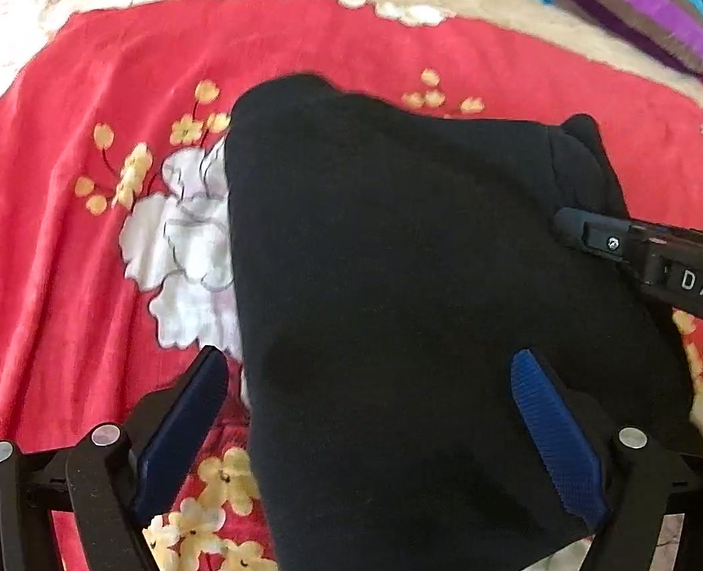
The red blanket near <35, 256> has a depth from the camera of 17.6 cm.
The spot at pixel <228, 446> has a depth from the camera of 16.3 cm.
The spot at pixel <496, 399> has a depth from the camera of 13.3 cm.
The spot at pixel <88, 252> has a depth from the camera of 19.0 cm.
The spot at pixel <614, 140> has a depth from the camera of 31.6 cm.
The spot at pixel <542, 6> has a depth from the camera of 52.7 cm.
